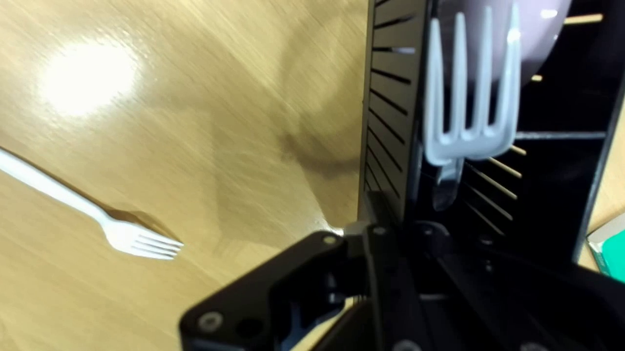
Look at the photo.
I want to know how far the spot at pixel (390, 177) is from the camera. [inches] 5.9 inches
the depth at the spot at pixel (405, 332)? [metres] 0.073 metres
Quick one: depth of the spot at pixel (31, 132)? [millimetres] 246 millimetres
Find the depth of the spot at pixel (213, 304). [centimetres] 9.1 centimetres
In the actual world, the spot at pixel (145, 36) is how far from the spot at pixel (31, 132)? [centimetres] 10.6 centimetres
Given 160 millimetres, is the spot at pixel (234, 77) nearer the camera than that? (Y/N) N
